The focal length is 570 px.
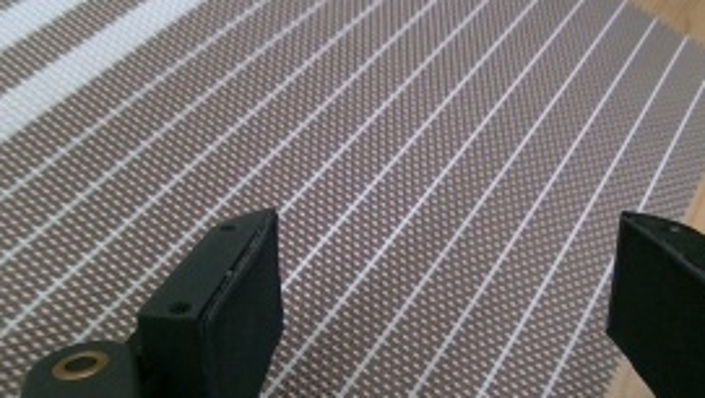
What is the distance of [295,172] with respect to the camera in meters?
0.147

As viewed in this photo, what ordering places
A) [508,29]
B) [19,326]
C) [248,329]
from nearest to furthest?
[248,329] → [19,326] → [508,29]

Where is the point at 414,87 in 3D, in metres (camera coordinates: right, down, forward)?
(0.019, -0.033, 0.166)

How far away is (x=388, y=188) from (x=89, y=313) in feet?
0.247

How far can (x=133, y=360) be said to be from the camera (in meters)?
0.069

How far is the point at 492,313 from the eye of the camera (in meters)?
0.135

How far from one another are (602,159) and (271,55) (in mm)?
101

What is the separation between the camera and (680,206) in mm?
158

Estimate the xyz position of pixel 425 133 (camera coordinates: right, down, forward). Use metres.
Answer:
(0.021, -0.018, 0.159)

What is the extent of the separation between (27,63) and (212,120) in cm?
5.0

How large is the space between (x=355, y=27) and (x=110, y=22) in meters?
0.069

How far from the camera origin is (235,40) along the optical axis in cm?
16.7

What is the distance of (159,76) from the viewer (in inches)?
6.19

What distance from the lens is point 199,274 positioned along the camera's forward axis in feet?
0.257

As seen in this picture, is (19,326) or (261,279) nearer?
(261,279)

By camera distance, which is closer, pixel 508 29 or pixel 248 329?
pixel 248 329

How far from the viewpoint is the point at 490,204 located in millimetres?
150

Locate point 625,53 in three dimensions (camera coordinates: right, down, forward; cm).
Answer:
(9.3, -5.0, 18.6)

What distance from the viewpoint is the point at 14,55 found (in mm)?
155

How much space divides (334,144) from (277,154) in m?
0.016

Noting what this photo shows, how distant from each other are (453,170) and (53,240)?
0.099m

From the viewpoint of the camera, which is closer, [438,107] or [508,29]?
[438,107]

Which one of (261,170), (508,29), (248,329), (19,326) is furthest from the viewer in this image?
(508,29)
